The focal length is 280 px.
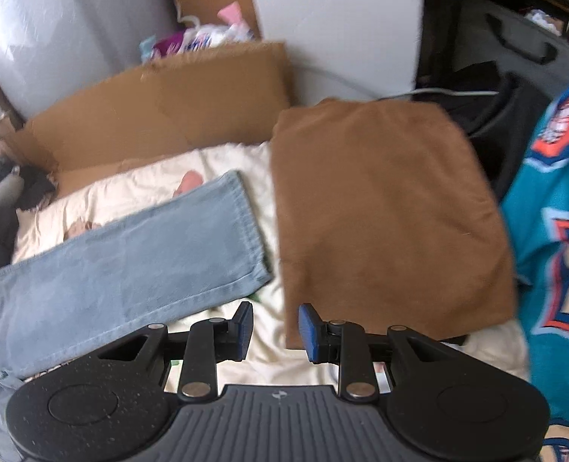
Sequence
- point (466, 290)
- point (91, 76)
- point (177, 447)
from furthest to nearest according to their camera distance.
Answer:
1. point (91, 76)
2. point (466, 290)
3. point (177, 447)

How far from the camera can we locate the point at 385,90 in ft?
1.352

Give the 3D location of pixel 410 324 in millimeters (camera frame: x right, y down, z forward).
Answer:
(130, 95, 254)

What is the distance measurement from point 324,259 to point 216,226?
209mm

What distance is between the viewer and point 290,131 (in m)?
0.345

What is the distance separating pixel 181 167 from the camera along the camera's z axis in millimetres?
516

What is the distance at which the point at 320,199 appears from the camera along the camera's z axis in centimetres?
29.1

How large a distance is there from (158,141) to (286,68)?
12.91 inches

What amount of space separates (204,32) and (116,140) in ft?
1.076

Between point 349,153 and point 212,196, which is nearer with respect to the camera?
point 349,153

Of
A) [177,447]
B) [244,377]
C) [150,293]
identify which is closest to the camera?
[177,447]

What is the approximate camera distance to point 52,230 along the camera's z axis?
50.1 centimetres

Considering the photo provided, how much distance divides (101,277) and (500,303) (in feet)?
1.933

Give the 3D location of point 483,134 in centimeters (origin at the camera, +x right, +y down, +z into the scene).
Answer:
(27.5, -13.7, 29.8)

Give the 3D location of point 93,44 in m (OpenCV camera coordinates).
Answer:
(-0.399, -0.401, 0.384)

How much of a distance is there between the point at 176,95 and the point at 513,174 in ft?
1.687

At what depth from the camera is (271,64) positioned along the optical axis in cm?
35.3

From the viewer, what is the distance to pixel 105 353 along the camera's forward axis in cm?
6.4

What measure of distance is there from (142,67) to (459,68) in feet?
2.135

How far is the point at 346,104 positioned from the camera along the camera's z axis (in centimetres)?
36.9

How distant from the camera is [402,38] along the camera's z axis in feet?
1.070

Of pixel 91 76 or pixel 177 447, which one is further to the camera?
pixel 91 76

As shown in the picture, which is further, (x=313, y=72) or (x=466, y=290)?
(x=313, y=72)
